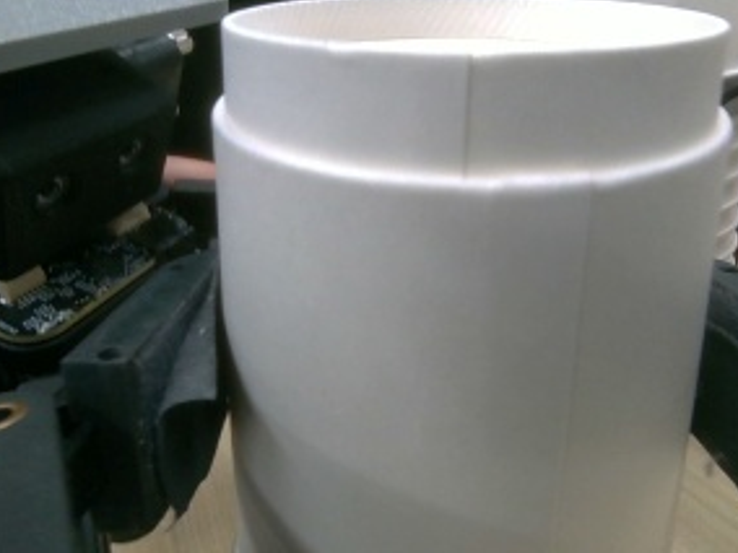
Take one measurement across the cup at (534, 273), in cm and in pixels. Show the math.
Actual size ≈ 5.6 cm
Edges: (222, 273), (710, 273)
Apparent size = 710 − 222 = 488 px
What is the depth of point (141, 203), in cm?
12.2
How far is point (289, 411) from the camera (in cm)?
6.4
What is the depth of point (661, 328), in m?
0.060
